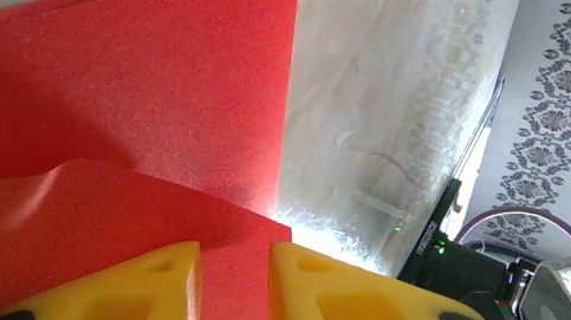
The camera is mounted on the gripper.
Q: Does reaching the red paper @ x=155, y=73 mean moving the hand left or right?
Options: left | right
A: left
